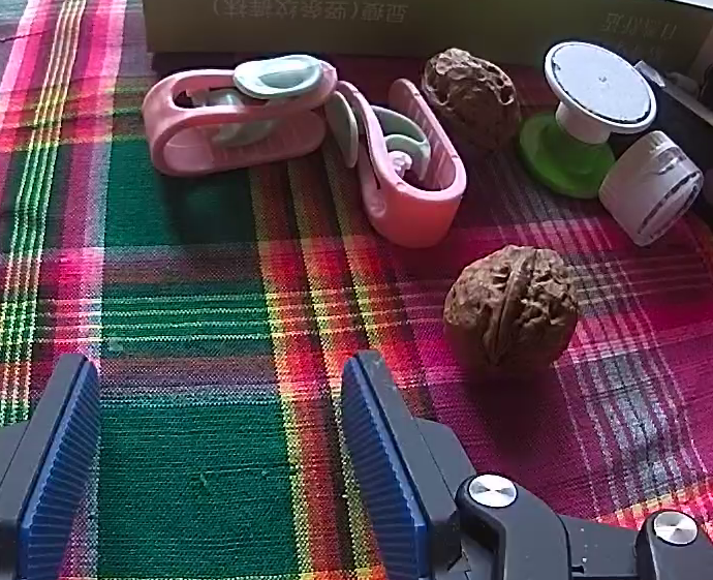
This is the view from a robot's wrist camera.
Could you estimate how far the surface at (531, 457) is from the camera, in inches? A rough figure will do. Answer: approximately 5 inches
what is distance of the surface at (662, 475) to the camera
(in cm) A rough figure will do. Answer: approximately 13 centimetres
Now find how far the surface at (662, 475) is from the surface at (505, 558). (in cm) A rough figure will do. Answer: approximately 8 centimetres
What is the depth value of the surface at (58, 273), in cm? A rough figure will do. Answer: approximately 14 centimetres
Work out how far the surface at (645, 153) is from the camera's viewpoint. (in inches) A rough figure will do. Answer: approximately 6 inches
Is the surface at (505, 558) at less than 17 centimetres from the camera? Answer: yes
